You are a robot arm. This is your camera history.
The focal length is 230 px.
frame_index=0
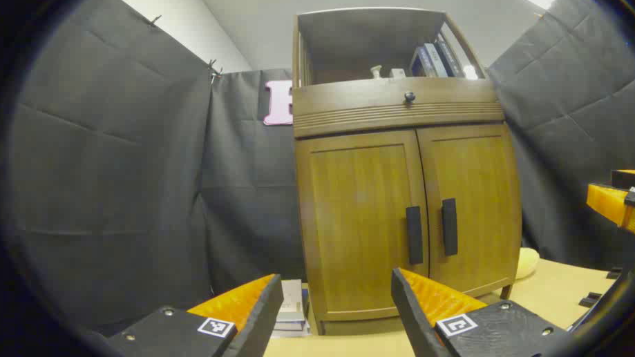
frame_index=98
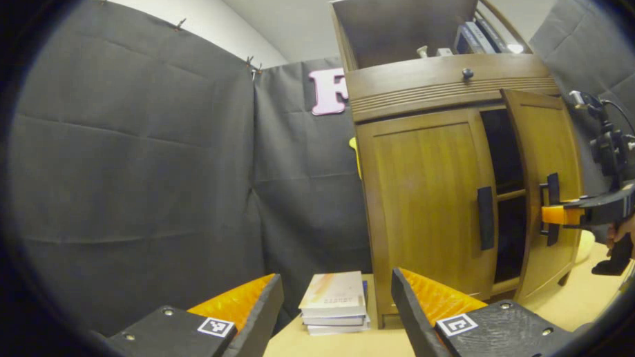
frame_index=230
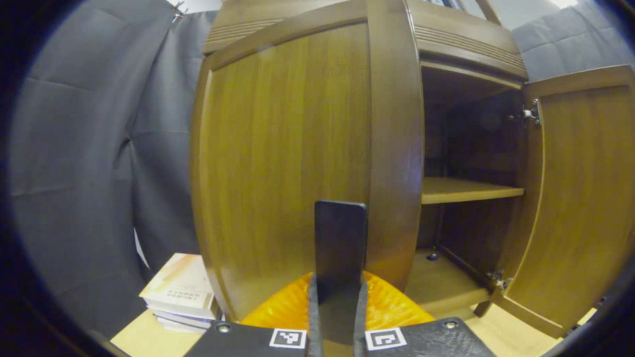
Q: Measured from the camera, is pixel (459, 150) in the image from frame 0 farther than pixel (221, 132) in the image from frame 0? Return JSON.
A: {"answer": false}
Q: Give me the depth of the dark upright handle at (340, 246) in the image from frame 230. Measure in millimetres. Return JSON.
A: {"answer_mm": 122}
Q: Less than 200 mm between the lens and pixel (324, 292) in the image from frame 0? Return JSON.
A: {"answer": false}
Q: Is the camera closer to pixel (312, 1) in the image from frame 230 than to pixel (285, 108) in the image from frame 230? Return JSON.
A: {"answer": false}
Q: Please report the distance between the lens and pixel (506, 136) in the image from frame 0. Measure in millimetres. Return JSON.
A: {"answer_mm": 432}
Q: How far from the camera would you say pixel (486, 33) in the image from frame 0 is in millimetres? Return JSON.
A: {"answer_mm": 1555}
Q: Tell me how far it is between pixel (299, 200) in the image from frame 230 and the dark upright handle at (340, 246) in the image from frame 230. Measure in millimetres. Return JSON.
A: {"answer_mm": 70}
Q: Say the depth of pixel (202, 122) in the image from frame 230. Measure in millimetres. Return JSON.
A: {"answer_mm": 242}
